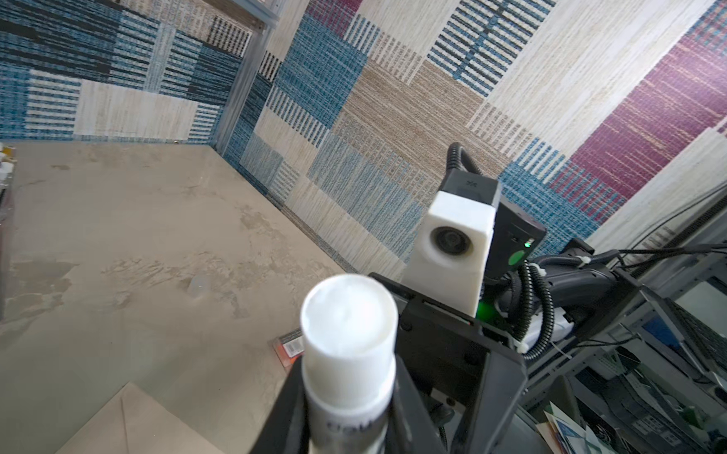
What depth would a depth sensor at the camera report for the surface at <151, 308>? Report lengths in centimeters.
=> 37.9 cm.
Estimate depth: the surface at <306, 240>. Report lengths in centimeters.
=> 73.2 cm.
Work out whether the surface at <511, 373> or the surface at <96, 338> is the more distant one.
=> The surface at <96, 338>.
